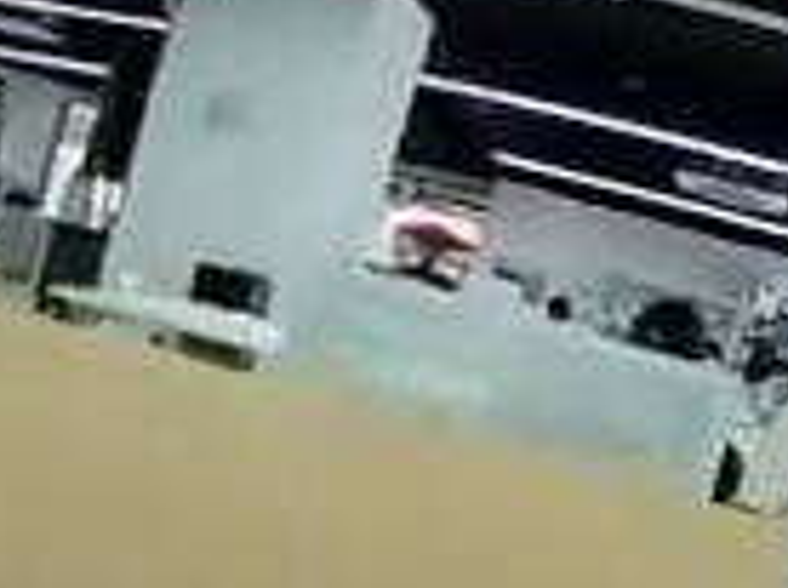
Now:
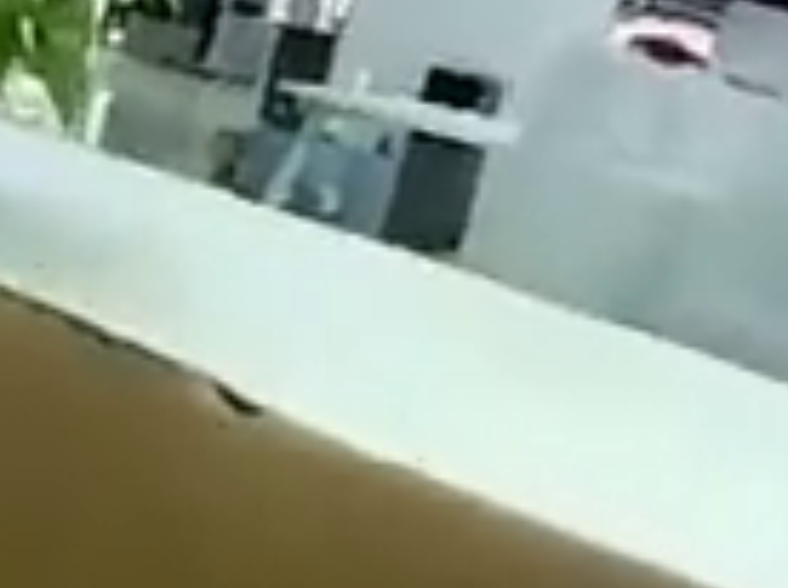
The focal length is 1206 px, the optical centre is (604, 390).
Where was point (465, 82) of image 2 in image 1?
[234, 280]
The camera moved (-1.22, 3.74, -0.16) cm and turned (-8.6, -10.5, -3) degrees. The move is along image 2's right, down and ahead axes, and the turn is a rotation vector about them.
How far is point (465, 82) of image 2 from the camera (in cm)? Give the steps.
Match in image 1: (234, 280)
Lens distortion: too large to triangulate
Depth ≈ 535.3 cm
